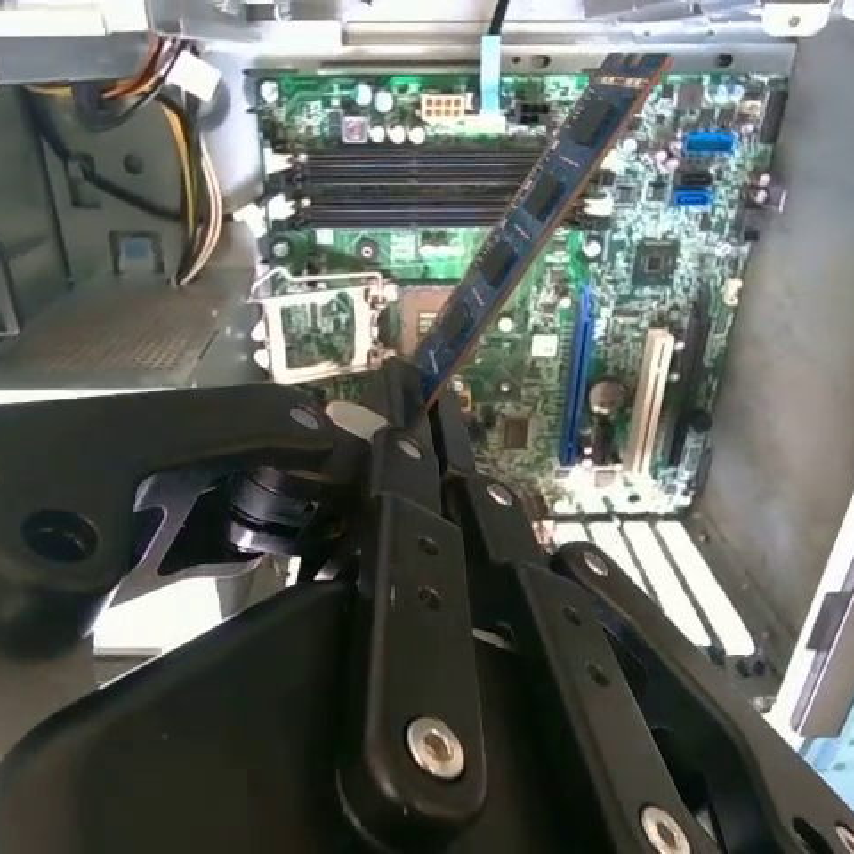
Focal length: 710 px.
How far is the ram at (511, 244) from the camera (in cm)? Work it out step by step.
Actual size ≈ 7.5 cm
Endpoints: (424, 370), (642, 56)
Size in pixels = √((642 − 424)² + (370 − 56)²) = 382 px
Distance = focal length × actual size ÷ size in pixels = 710 × 7.5 ÷ 382 = 13.9 cm
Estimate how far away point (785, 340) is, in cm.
32.9
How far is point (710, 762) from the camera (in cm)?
8.8
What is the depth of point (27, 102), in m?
0.324
